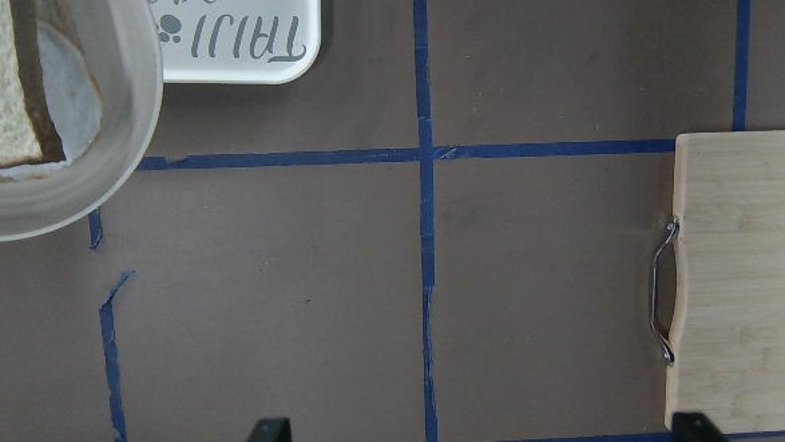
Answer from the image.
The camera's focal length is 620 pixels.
Query: How much lateral travel brings the tool tip in line with the bread near (28, 131) in cm?
Result: 19.7 to the left
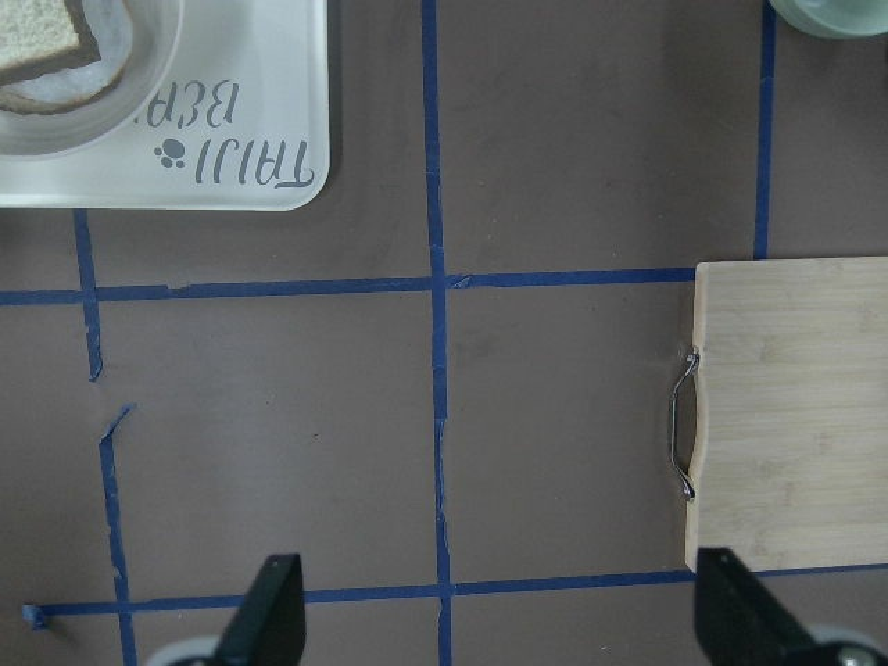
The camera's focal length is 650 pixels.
Query: How much lateral travel brings the tool tip in line with the bread near (47, 38) in cm?
Result: 24.4 to the left
